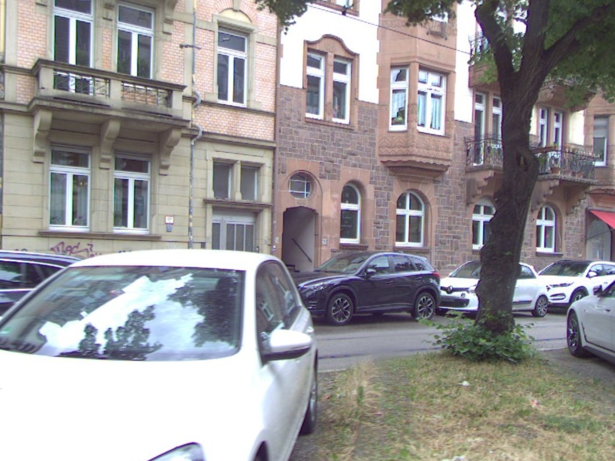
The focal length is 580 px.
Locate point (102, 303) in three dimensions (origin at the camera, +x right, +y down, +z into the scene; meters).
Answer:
(-1.50, 0.51, 4.06)

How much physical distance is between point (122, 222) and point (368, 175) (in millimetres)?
8612

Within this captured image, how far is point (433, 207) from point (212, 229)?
8829mm

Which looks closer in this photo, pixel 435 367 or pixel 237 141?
pixel 435 367

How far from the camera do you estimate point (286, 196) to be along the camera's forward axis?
57.9ft

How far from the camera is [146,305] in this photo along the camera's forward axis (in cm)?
422

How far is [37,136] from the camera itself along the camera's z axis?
1306 cm

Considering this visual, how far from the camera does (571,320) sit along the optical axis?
9.81 meters

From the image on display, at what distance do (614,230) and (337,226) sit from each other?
14.9 m

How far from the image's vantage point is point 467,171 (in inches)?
877

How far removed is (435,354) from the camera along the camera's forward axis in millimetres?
7690

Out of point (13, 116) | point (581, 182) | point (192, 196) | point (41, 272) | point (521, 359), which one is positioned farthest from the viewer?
point (581, 182)

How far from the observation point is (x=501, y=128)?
7960mm

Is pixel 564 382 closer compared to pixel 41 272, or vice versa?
pixel 41 272

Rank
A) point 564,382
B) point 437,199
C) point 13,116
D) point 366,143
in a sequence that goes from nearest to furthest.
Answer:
1. point 564,382
2. point 13,116
3. point 366,143
4. point 437,199

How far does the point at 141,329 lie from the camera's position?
13.3 feet

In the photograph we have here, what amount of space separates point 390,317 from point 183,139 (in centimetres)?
704

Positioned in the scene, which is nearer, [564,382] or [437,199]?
[564,382]

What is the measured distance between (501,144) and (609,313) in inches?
100

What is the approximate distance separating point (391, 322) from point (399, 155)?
27.1 ft

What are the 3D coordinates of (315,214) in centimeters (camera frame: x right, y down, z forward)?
(21, -46, 1838)

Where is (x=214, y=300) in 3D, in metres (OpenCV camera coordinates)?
(-0.65, 0.47, 3.96)

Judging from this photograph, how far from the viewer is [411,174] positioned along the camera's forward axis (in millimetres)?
20780
